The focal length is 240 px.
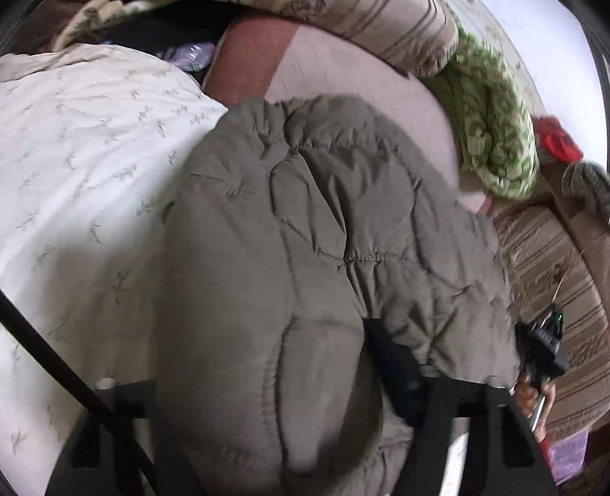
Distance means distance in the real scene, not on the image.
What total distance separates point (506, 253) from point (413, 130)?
529 millimetres

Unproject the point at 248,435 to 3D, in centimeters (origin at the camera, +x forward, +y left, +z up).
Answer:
(5.6, 1.7, -5.7)

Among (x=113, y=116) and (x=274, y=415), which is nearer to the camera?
(x=274, y=415)

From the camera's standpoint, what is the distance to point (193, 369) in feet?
0.21

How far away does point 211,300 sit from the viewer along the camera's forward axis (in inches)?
3.22

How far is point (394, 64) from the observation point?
0.34 metres

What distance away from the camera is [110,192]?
156mm

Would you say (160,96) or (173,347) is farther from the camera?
(160,96)

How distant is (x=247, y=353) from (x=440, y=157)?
53.9cm

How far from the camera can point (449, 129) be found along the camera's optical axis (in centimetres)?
42.9

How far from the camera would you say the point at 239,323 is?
8.0cm

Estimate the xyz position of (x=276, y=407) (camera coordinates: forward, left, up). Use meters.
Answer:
(0.068, 0.009, -0.052)

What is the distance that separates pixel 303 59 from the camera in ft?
0.97

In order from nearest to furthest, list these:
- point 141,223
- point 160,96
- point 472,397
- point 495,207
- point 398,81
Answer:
point 472,397, point 141,223, point 160,96, point 398,81, point 495,207

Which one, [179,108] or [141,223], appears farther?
[179,108]

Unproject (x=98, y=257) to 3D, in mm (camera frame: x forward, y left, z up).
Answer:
(130, 150, -5)

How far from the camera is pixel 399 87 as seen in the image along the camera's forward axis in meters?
0.36

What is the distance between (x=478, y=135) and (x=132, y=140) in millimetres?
606

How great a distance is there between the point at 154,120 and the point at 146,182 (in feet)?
0.32

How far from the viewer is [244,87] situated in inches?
12.26

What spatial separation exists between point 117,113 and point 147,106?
0.04 metres

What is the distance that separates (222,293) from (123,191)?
0.17 meters

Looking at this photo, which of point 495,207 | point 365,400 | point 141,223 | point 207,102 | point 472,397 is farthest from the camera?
point 495,207
